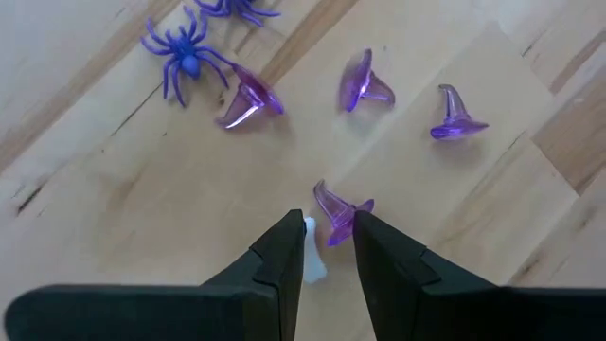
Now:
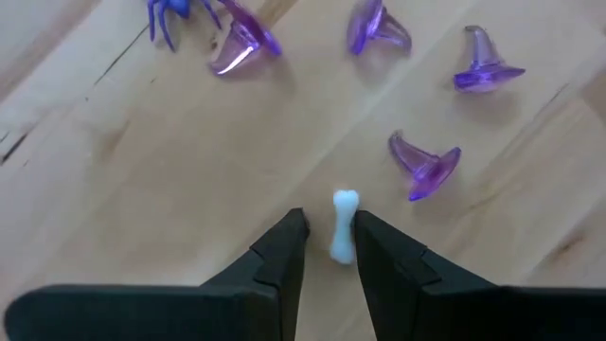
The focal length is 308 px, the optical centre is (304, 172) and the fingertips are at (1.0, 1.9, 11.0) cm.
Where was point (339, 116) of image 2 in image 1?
[333, 165]
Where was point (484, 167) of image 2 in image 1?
[456, 205]
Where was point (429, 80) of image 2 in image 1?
[409, 131]
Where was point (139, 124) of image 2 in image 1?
[151, 174]
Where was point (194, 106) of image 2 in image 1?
[203, 157]
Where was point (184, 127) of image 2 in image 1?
[193, 176]
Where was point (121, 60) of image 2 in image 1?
[136, 115]
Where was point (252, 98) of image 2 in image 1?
[254, 150]
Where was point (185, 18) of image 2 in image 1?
[195, 79]
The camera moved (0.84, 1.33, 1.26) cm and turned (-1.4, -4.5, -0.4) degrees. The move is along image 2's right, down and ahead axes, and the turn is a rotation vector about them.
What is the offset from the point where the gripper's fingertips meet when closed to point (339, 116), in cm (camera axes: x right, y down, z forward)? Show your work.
In image 1: (333, 165)
Lens distortion: small
Corrected for the turn = (333, 165) rotated by (1.4, 4.5, 0.4) degrees = (358, 158)
Parallax in y = 158 - 116 = 42 px
Pixels from centre = 158 - 172 = -14 px
Depth = (focal length × move down - pixels from centre × move ahead) / parallax = (308 × 1.33 - (-14) × 1.26) / 42 = (409.64 - (-17.64)) / 42 = 427.28 / 42 = 10.2 cm
Right of the camera = (x - centre x) × depth / focal length = (339 - 304) × 10.2 / 308 = 1.2 cm
Down from the camera = (y - centre y) × depth / focal length = (116 - 172) × 10.2 / 308 = -1.9 cm
From the fingertips = (right, down, depth) - fingertips = (1.2, -1.9, 10.2) - (1.0, 1.9, 11.0) = (0.2, -3.8, -0.8) cm
Between the fingers? no
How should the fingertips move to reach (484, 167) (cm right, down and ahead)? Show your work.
In image 1: (456, 205)
Lens distortion: small
Corrected for the turn = (456, 205) rotated by (1.4, 4.5, 0.4) degrees = (487, 200)
Parallax in y = 200 - 167 = 33 px
Pixels from centre = 200 - 172 = 28 px
Depth = (focal length × move down - pixels from centre × move ahead) / parallax = (308 × 1.33 - 28 × 1.26) / 33 = (409.64 - 35.28) / 33 = 374.36 / 33 = 11.3 cm
Right of the camera = (x - centre x) × depth / focal length = (484 - 304) × 11.3 / 308 = 6.6 cm
Down from the camera = (y - centre y) × depth / focal length = (167 - 172) × 11.3 / 308 = -0.2 cm
From the fingertips = (right, down, depth) - fingertips = (6.6, -0.2, 11.3) - (1.0, 1.9, 11.0) = (5.6, -2.1, 0.3) cm
Between the fingers? no
